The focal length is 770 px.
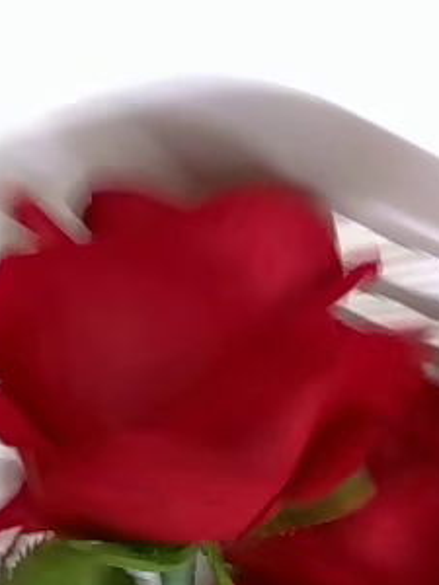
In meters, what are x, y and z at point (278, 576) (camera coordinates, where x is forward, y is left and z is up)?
(0.182, -0.013, -0.064)

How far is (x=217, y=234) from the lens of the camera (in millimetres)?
134

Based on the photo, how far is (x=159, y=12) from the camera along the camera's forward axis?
0.234 metres

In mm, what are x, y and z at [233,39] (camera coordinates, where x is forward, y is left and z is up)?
(248, -5, 84)

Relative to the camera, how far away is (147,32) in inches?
9.15

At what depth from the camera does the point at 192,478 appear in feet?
0.389

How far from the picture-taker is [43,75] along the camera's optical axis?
216mm

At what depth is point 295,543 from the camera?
0.181 m

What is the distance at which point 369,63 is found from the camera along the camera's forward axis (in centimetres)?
27.7

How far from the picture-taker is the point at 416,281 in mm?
192

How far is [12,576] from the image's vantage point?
0.154m
